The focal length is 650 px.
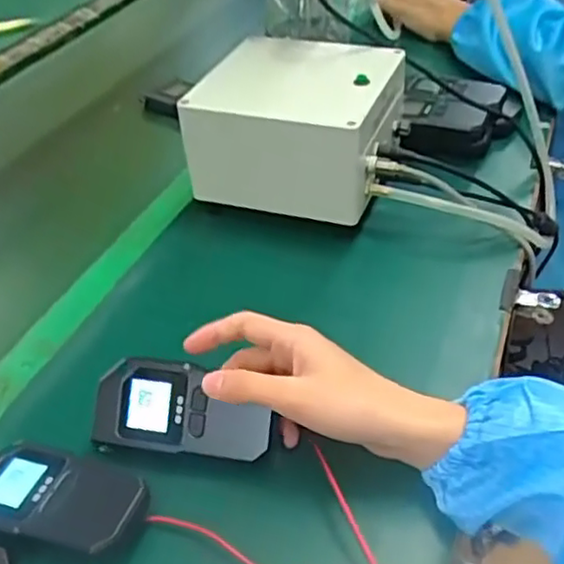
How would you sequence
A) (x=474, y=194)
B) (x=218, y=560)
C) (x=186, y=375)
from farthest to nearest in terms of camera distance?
(x=474, y=194)
(x=186, y=375)
(x=218, y=560)

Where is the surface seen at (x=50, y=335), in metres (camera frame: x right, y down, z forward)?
(-0.176, 0.043, 0.503)

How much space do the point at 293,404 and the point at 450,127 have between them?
1.331 ft

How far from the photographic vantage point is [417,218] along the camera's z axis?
58.8 cm

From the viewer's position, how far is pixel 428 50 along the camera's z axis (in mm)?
903

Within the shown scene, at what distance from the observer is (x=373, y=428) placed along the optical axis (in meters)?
0.364

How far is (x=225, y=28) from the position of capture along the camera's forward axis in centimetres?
118.1

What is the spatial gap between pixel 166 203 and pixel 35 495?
33.3cm

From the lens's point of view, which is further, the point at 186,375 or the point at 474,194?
the point at 474,194

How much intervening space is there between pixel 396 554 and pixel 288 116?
0.338 meters

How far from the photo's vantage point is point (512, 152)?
70.3 centimetres

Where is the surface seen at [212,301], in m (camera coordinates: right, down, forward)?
(-0.054, 0.017, 0.515)

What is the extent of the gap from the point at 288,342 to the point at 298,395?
0.140 feet

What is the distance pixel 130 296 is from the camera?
515 millimetres

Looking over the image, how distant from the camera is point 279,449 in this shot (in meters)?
0.402

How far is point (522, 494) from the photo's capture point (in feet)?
1.057

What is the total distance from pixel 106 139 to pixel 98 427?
0.483 meters

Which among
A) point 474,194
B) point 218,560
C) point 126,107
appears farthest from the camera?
point 126,107

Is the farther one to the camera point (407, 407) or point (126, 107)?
point (126, 107)

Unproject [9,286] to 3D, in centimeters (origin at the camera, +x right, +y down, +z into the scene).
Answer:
(-32.1, 0.9, 78.8)

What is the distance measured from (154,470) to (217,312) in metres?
0.147

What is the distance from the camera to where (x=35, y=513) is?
359 mm
